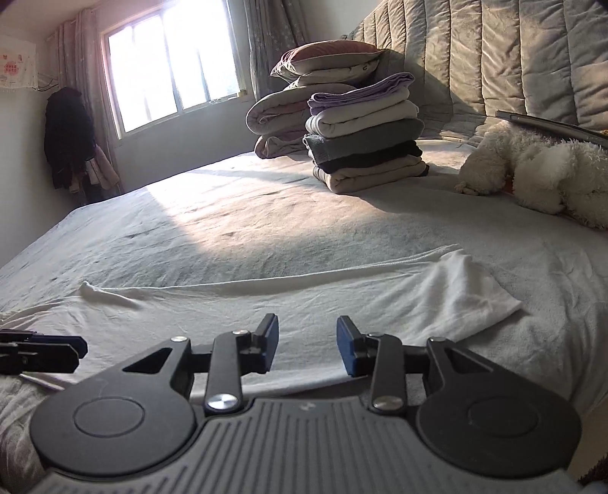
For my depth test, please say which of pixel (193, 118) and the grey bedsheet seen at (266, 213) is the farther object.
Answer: Pixel (193, 118).
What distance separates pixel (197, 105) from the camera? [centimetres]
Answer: Roughly 240.2 centimetres.
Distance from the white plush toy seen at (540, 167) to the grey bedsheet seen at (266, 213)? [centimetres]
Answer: About 42.2 centimetres apart.
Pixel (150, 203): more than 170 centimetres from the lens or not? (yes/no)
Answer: No.
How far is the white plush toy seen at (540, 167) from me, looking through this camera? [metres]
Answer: 0.253 metres or so.
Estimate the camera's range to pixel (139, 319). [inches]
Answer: Close to 9.7 inches.
